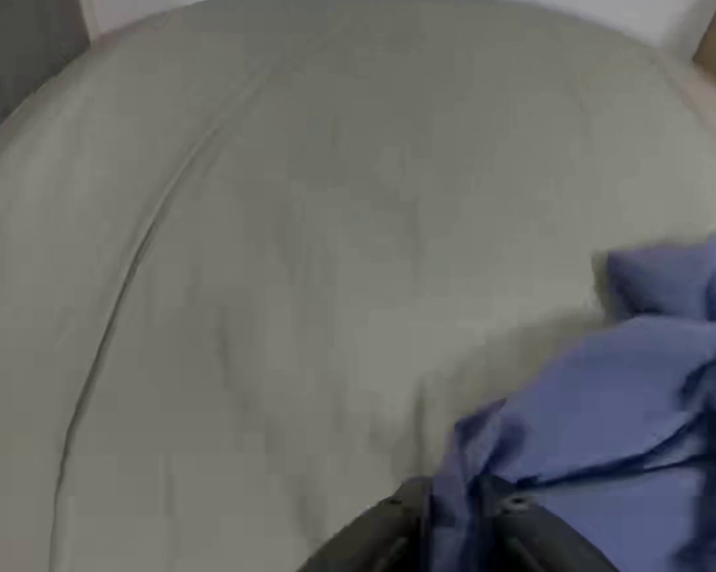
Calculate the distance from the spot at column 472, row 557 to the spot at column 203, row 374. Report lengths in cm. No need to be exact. 12 cm
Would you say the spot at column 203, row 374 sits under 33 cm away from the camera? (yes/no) yes
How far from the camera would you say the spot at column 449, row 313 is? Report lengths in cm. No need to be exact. 16 cm
